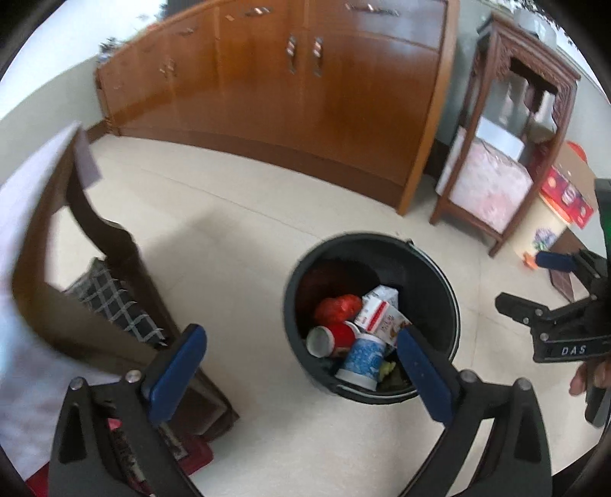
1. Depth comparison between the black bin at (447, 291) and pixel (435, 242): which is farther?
Pixel (435, 242).
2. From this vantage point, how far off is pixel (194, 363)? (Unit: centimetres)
9.3 cm.
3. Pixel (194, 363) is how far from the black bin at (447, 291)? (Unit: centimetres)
32.6 cm.
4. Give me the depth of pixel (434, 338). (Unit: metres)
0.284 m.
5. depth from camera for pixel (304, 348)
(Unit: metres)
0.250 m.
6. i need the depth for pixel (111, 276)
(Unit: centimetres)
43.3 cm.
